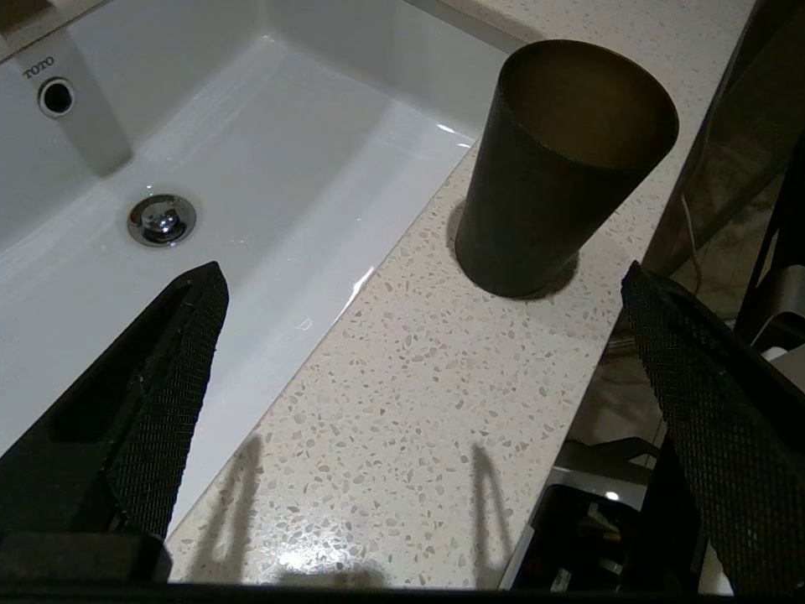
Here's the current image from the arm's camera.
[request] I'd like the distance from the camera to the tall dark cylindrical cup @ (584, 122).
[reply] Roughly 255 mm.
[request] To pick up the tall dark cylindrical cup @ (584, 122), how wide is it across?
[reply] roughly 70 mm
[request] Check the length of the tall dark cylindrical cup @ (584, 122).
[reply] It measures roughly 124 mm.
